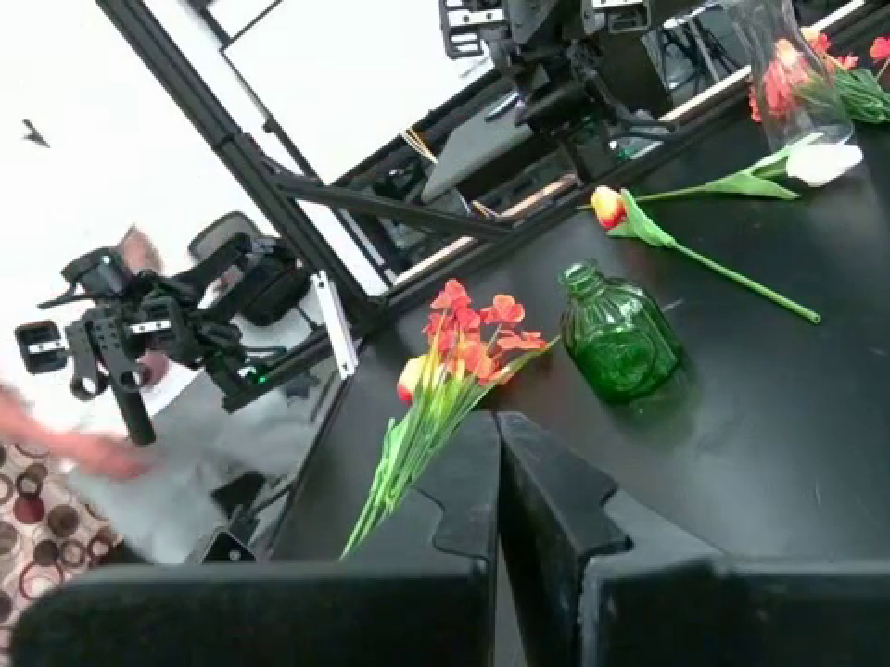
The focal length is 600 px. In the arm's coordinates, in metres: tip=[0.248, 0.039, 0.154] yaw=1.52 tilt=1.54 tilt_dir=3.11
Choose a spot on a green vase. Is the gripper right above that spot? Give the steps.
Green vase: at (623, 345)
Spot straight below the gripper: below the image
Offset right in the image ≈ 0.031 m
Offset up in the image ≈ 0.237 m
Image right, in the arm's axes = (cos(yaw), sin(yaw)) = (cos(1.52), sin(1.52)) = (0.051, 0.999)
Image up, in the arm's axes = (-sin(yaw), cos(yaw)) = (-0.999, 0.051)
Move = offset right * image right + offset up * image up = 0.031 * (0.051, 0.999) + 0.237 * (-0.999, 0.051) = (-0.235, 0.043) m
Target = tip + move = (0.248, 0.039) + (-0.235, 0.043) = (0.013, 0.082) m
Length of the move = sqrt((-0.235)^2 + 0.043^2) = 0.239 m
Lined up (within 0.02 m)? 0.239 >= 0.02, so no
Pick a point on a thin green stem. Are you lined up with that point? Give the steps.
Thin green stem: at (729, 275)
Spot straight below the gripper: below the image
Offset right in the image ≈ 0.119 m
Offset up in the image ≈ 0.307 m
Image right, in the arm's axes = (cos(yaw), sin(yaw)) = (cos(1.52), sin(1.52)) = (0.051, 0.999)
Image up, in the arm's axes = (-sin(yaw), cos(yaw)) = (-0.999, 0.051)
Move = offset right * image right + offset up * image up = 0.119 * (0.051, 0.999) + 0.307 * (-0.999, 0.051) = (-0.301, 0.135) m
Target = tip + move = (0.248, 0.039) + (-0.301, 0.135) = (-0.053, 0.174) m
Length of the move = sqrt((-0.301)^2 + 0.135^2) = 0.330 m
Lined up (within 0.02 m)? 0.330 >= 0.02, so no
